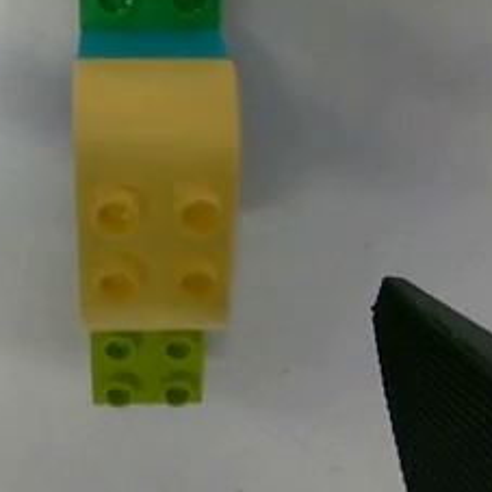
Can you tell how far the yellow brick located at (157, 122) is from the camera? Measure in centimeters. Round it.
About 16 centimeters.
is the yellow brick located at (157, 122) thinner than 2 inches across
Yes.
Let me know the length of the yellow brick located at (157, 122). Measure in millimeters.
About 56 millimeters.
